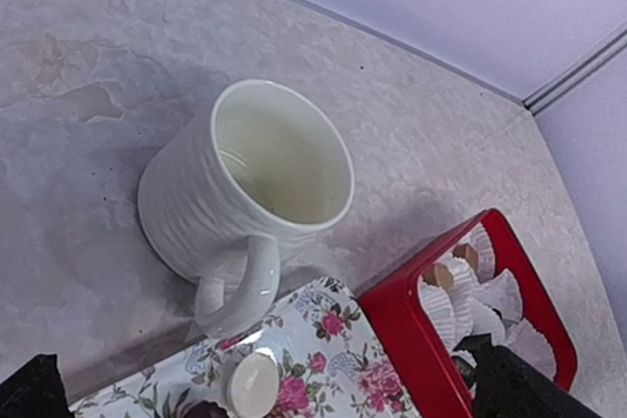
Is the red tray seen at (404, 329) located on the left relative to the gripper in this image? Answer in JSON.
Answer: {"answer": false}
Is the floral tray seen at (340, 382) located on the left relative to the gripper in this image? Answer in JSON.
Answer: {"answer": false}
Is the unfilled white paper liner seen at (527, 341) located on the left relative to the gripper in this image? Answer in JSON.
Answer: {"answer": false}
What distance along the pointing axis separates the jaws from the floral tray seen at (340, 382) (centimetres)? Answer in JSON.
Answer: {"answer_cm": 12.4}
